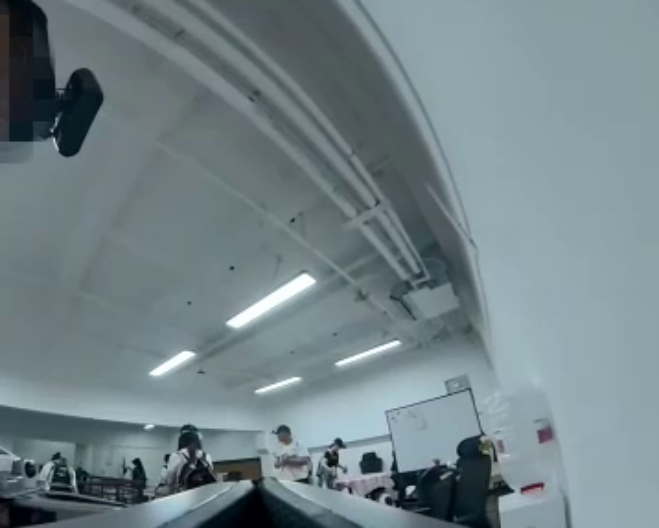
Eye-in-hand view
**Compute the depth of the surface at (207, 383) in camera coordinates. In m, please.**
4.91 meters.

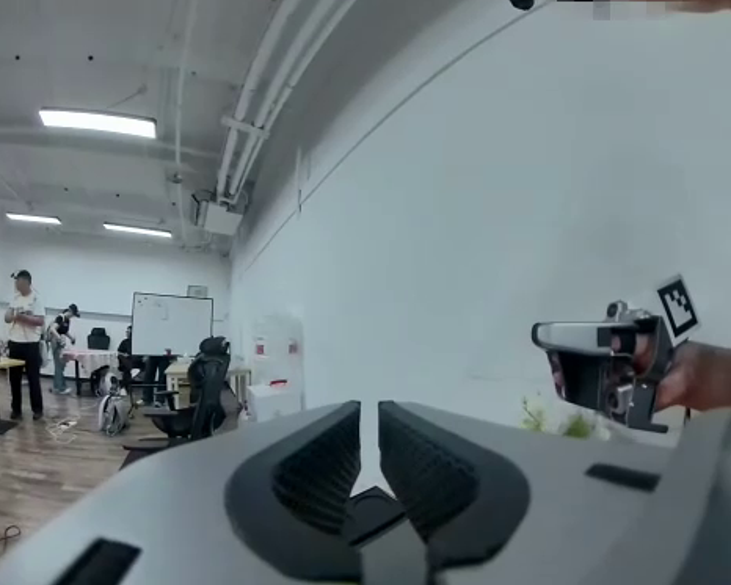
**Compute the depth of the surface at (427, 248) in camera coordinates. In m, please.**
0.76 meters.

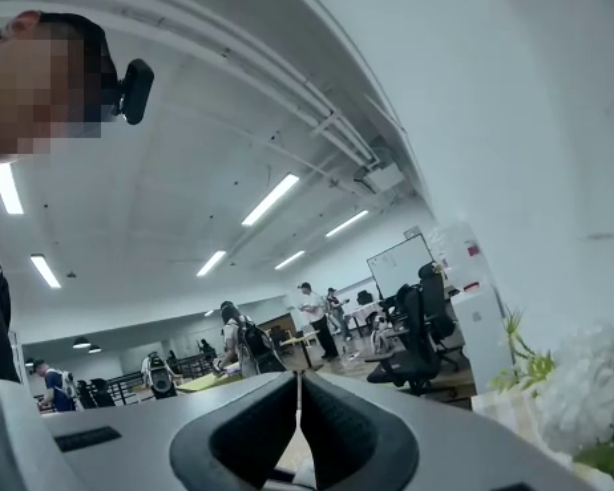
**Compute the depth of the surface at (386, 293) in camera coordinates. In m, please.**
3.85 meters.

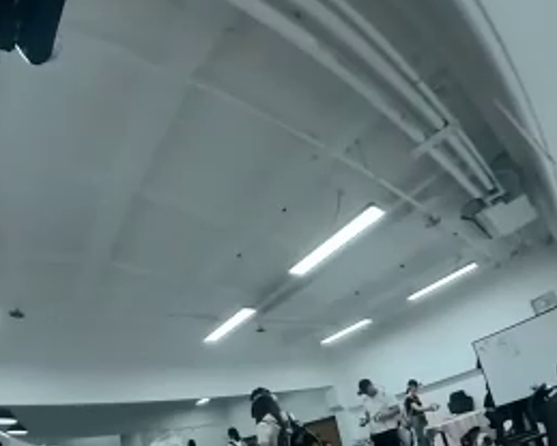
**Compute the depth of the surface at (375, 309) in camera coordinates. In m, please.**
5.48 meters.

